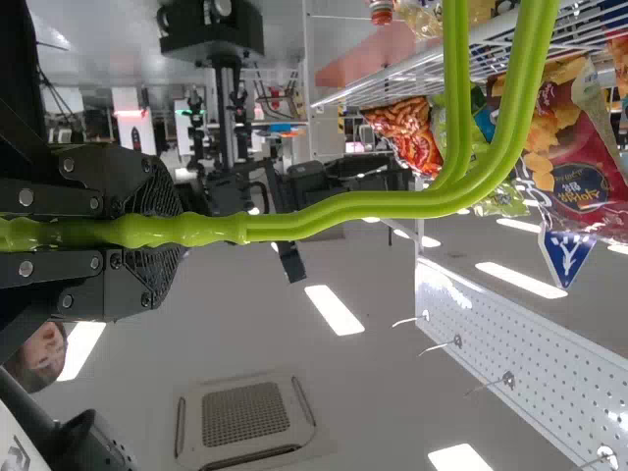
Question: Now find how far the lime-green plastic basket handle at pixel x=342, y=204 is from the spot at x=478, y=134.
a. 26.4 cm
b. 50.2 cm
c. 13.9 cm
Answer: b

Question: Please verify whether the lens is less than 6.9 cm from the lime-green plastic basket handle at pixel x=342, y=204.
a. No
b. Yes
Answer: a

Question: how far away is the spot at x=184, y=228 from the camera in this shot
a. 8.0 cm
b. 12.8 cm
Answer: b

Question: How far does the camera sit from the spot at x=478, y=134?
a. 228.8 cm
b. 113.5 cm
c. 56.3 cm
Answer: c

